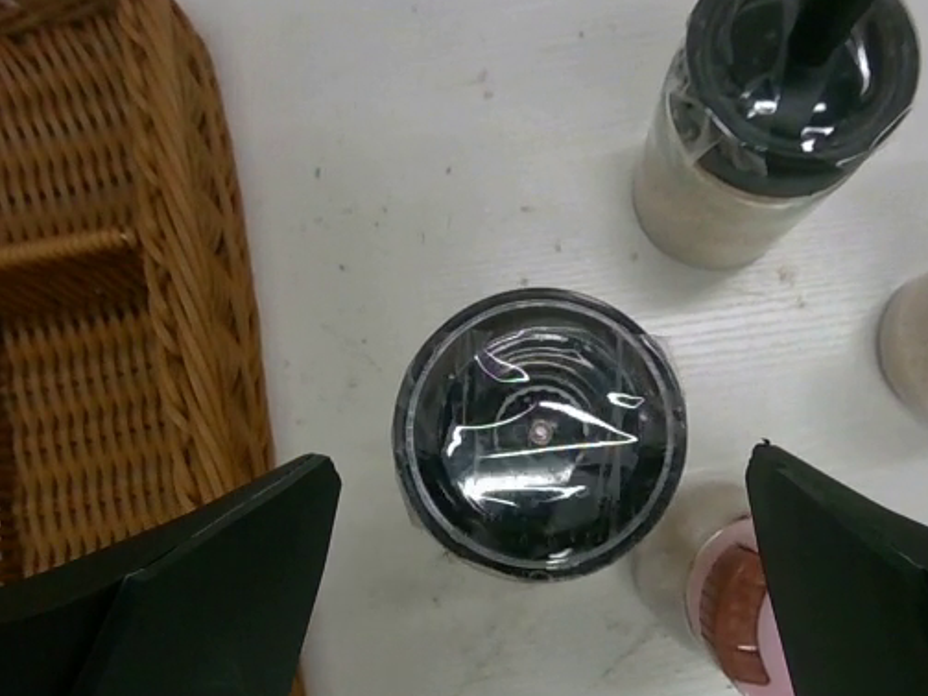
- Am I to the right of the dark-lidded shaker at (781,63), meaning I should slide left? (yes/no)
= No
- Please estimate how far the dark-lidded jar at (537,432) lies ahead of the gripper tips along its pointing axis. (Unit: centimetres)
= 1.0
- If the gripper moves 5 cm in the direction it points, is it still short of the dark-lidded shaker at (781,63), or not? (yes/no)
= Yes
